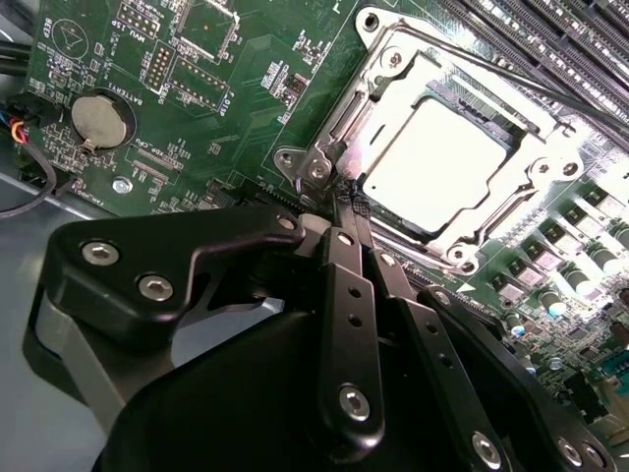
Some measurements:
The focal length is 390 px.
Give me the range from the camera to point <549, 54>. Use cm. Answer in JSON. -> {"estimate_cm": 12.6}
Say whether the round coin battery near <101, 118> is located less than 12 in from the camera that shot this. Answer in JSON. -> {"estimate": true}
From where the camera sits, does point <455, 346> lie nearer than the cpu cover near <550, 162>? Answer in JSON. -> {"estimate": true}
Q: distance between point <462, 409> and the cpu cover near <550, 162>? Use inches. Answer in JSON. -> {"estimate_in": 4.3}
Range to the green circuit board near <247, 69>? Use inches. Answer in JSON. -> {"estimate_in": 5.3}
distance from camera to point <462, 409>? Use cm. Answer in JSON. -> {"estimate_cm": 7.0}
